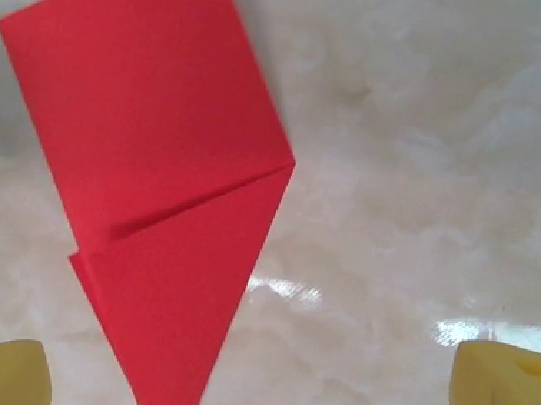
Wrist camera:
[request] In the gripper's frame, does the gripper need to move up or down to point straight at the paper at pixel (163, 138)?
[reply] down
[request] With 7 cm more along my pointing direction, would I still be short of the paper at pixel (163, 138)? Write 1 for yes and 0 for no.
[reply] 1
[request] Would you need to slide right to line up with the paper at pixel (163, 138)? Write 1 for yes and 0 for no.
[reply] 0
